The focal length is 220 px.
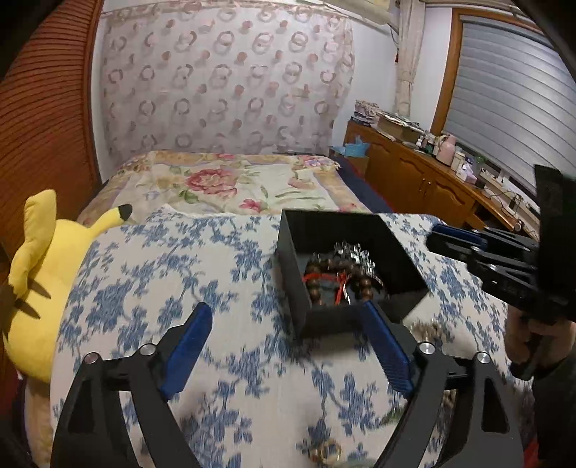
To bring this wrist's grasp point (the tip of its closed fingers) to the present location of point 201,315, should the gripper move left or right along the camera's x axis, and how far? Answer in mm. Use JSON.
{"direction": "left", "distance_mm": 41}

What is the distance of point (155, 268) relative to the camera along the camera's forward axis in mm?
222

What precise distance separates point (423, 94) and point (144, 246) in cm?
233.8

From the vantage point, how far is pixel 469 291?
265 millimetres

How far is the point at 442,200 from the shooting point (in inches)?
45.98

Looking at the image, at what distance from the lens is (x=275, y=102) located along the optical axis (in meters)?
1.684

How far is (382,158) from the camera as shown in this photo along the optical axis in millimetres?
1653

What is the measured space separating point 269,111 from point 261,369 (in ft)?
6.689

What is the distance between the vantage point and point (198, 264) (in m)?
0.239

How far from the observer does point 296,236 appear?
0.864ft

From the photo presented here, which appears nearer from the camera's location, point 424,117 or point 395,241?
point 395,241

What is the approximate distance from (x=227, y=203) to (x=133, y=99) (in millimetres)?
1559

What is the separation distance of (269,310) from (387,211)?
971 millimetres

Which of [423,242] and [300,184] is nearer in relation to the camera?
[423,242]

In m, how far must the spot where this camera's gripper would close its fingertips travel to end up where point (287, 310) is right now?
0.088

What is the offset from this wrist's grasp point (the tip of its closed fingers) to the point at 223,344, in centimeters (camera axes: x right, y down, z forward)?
(-5.6, 5.2, 4.4)

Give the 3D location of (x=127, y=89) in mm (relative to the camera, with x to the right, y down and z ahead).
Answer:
(-1340, -1308, 1130)

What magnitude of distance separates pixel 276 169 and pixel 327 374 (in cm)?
115.1

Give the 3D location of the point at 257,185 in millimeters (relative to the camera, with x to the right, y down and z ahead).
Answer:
(-144, -277, 1008)

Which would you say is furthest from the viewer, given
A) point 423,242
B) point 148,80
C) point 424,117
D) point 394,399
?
point 424,117

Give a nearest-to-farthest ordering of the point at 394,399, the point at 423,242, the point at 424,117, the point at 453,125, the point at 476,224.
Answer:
the point at 394,399 < the point at 423,242 < the point at 476,224 < the point at 453,125 < the point at 424,117

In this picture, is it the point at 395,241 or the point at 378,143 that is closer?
the point at 395,241

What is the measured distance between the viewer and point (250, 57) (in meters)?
1.342

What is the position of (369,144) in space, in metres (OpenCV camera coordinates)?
(0.737, -0.912, 1.761)

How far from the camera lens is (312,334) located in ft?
0.608

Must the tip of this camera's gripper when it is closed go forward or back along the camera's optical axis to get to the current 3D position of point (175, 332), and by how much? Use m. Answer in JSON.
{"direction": "back", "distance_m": 0.051}

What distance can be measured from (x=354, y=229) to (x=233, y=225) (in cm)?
16.1
